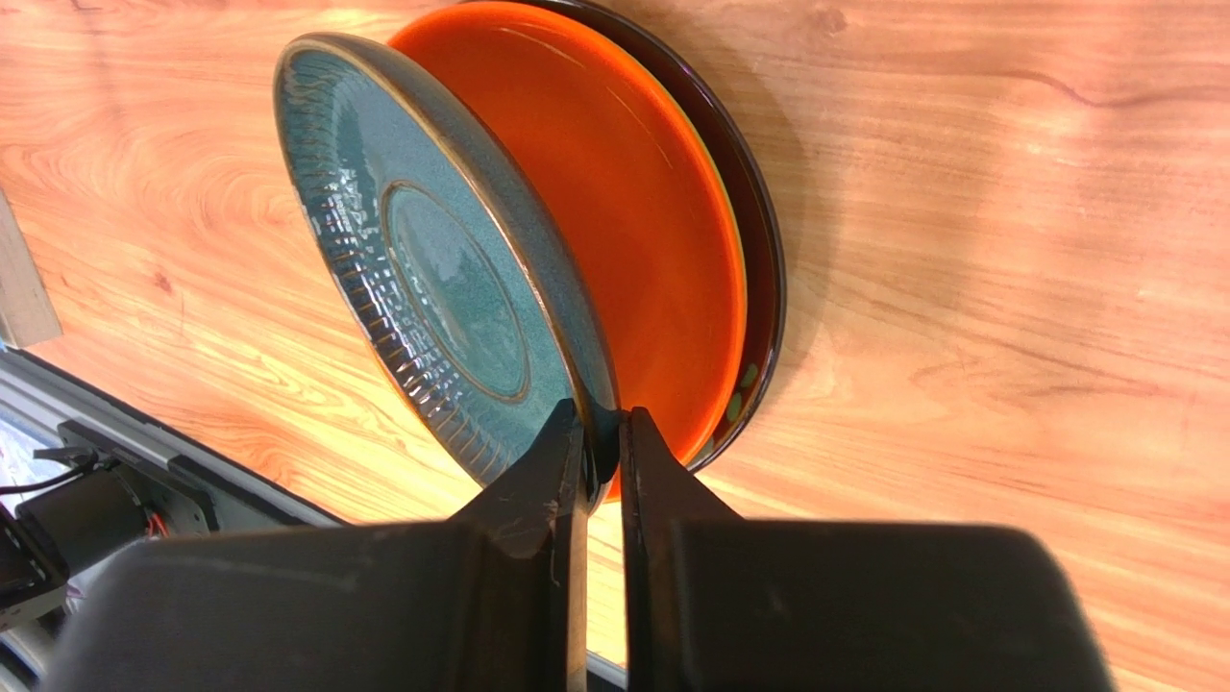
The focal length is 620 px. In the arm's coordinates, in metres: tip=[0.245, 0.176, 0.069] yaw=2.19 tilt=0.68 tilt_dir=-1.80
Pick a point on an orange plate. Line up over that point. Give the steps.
Orange plate: at (591, 126)
Going straight down, the gripper lands at: (629, 393)
Error right in the picture ~ -0.014 m
Error up in the picture ~ 0.064 m
Picture right, in the arm's axes = (cos(yaw), sin(yaw)) = (cos(2.19), sin(2.19)) = (-0.580, 0.814)
Picture up, in the arm's axes = (-sin(yaw), cos(yaw)) = (-0.814, -0.580)
Move = error right * picture right + error up * picture up = -0.014 * (-0.580, 0.814) + 0.064 * (-0.814, -0.580) = (-0.044, -0.049) m
Target = tip + move = (0.245, 0.176) + (-0.044, -0.049) = (0.201, 0.127) m
Length of the move = sqrt((-0.044)**2 + (-0.049)**2) = 0.066 m
Lined up already (within 0.02 m)? 0.066 >= 0.02, so no
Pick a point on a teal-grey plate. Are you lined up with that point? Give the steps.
Teal-grey plate: at (429, 219)
Going straight down, the gripper lands at: (629, 393)
Error right in the picture ~ -0.057 m
Error up in the picture ~ 0.041 m
Picture right, in the arm's axes = (cos(yaw), sin(yaw)) = (cos(2.19), sin(2.19)) = (-0.580, 0.814)
Picture up, in the arm's axes = (-sin(yaw), cos(yaw)) = (-0.814, -0.580)
Move = error right * picture right + error up * picture up = -0.057 * (-0.580, 0.814) + 0.041 * (-0.814, -0.580) = (0.000, -0.070) m
Target = tip + move = (0.245, 0.176) + (0.000, -0.070) = (0.245, 0.106) m
Length of the move = sqrt(0.000**2 + (-0.070)**2) = 0.070 m
Lined up (within 0.02 m)? 0.070 >= 0.02, so no
